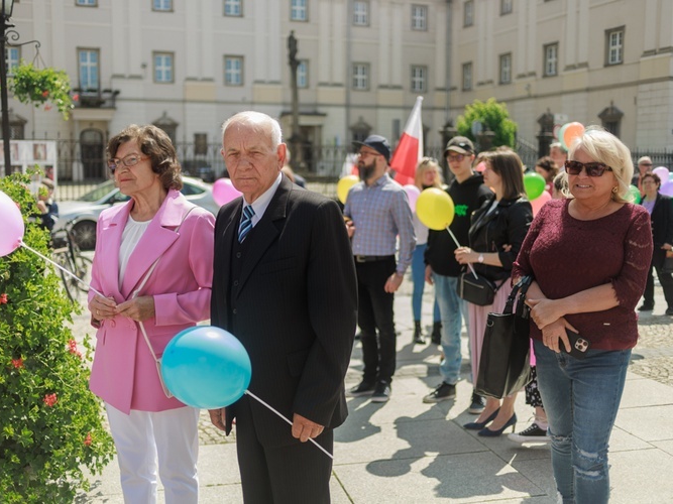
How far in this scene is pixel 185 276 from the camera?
10.4ft

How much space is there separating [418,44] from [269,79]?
409 inches

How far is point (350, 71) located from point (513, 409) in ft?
133

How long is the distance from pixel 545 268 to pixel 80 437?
237 cm

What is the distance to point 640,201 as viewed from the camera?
9.17 meters

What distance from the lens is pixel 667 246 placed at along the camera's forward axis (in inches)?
356

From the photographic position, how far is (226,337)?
7.84ft

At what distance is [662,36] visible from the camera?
99.5 feet

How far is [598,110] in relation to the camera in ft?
114

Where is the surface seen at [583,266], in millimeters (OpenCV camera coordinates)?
(1054, 62, 3063)

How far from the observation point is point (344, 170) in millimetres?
16552

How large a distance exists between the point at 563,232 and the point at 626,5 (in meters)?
33.1

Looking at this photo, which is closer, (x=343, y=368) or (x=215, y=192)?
(x=343, y=368)

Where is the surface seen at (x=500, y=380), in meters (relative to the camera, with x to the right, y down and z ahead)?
(0.79, 0.62, 3.44)

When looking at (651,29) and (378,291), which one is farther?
(651,29)

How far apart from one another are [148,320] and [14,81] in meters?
8.81

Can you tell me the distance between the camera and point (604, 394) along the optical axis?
10.1 ft

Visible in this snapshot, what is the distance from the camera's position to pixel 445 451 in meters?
4.70

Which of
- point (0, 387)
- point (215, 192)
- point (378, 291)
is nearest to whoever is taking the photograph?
point (0, 387)

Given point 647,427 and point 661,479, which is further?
point 647,427

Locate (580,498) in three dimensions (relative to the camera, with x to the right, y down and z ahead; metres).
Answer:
(1.07, 1.08, 3.14)

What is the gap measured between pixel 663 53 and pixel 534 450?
99.1 feet

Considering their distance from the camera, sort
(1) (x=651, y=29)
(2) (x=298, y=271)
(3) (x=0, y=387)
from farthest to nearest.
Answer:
(1) (x=651, y=29)
(3) (x=0, y=387)
(2) (x=298, y=271)
